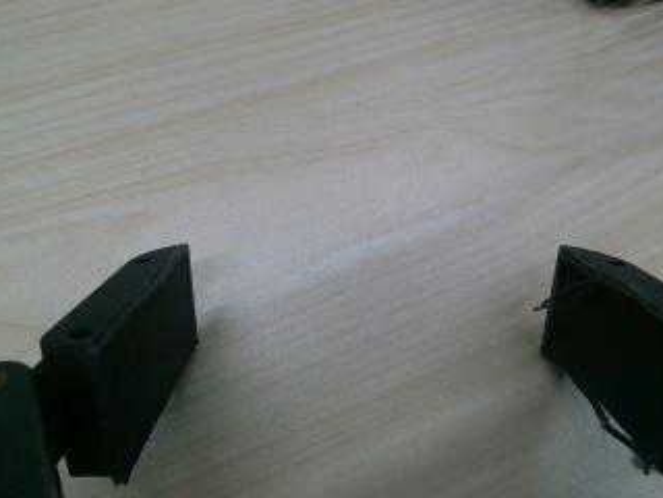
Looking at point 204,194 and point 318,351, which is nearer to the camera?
point 318,351

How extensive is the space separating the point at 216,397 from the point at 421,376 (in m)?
0.045

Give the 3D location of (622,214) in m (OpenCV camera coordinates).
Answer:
(0.078, -0.009, 0.119)

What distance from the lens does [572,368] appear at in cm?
8.7

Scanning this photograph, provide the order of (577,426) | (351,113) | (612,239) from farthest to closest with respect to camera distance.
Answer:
(351,113)
(612,239)
(577,426)

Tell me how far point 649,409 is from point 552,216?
0.062 meters

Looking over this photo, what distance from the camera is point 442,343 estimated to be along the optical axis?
0.103 metres

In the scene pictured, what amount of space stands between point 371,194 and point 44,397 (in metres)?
0.087

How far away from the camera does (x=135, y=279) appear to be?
0.076 metres

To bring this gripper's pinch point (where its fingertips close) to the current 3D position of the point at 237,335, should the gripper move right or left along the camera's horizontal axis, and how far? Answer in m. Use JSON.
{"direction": "left", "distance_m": 0.032}

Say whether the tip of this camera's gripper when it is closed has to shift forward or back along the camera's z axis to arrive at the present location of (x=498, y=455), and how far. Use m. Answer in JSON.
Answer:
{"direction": "back", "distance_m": 0.021}

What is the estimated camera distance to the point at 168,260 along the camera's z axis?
0.271ft

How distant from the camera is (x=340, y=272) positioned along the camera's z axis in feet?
0.369

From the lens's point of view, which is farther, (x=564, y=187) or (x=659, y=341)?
(x=564, y=187)

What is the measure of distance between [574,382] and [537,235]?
0.040 metres

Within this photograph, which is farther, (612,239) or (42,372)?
(612,239)

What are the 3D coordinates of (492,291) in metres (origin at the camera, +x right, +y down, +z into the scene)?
(0.039, 0.010, 0.109)

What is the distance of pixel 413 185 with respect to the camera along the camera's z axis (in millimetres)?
125

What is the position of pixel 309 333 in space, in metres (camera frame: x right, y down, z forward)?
(-0.005, 0.020, 0.105)

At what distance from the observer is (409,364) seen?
0.332 ft

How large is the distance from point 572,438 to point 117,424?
0.088 m

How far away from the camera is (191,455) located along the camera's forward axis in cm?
9.3

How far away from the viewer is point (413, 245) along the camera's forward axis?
116 millimetres

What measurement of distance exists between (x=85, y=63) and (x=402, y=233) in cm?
12.1

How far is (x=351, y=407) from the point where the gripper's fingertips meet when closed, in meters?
0.032

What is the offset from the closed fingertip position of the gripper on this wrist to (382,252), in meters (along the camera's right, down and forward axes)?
(0.003, -0.007, 0.001)

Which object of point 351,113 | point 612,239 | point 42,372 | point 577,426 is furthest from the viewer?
point 351,113
